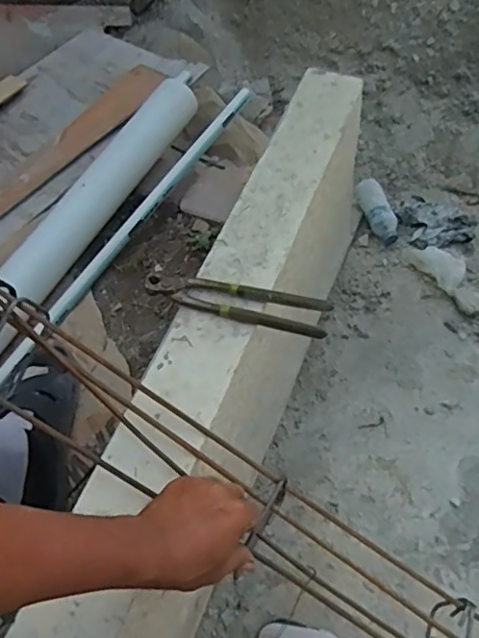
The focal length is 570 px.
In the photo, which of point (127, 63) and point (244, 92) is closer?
point (244, 92)

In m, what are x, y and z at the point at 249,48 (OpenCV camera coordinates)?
(0.027, -0.736, 1.541)

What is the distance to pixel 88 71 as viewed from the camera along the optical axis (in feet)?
4.121

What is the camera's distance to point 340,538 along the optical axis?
942mm

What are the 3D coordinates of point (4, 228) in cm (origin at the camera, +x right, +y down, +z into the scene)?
(-43.1, -16.7, 105.2)

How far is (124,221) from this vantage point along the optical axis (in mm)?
1029

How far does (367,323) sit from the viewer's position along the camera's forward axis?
1134 millimetres

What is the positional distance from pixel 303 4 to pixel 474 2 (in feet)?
1.469

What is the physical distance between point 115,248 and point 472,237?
2.528 ft

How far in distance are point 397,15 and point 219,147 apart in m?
0.636

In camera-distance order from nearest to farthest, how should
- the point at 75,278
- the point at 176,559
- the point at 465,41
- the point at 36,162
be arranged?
the point at 176,559 < the point at 75,278 < the point at 36,162 < the point at 465,41

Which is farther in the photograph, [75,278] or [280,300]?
[75,278]

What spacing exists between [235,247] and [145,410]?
23.4 centimetres

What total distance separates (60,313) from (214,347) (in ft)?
1.318

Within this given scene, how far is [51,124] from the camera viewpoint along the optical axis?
1172 millimetres

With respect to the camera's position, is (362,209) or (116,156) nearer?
(116,156)

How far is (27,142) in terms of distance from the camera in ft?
3.778

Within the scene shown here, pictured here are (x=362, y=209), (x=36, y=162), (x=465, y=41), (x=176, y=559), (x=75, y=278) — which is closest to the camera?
(x=176, y=559)

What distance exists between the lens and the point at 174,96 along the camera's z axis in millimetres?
1099

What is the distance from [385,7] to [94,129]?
2.863 ft

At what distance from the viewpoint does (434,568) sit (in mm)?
916

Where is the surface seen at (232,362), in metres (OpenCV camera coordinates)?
(-0.008, 0.049, 0.646)

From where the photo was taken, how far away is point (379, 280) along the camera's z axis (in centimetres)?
118.7
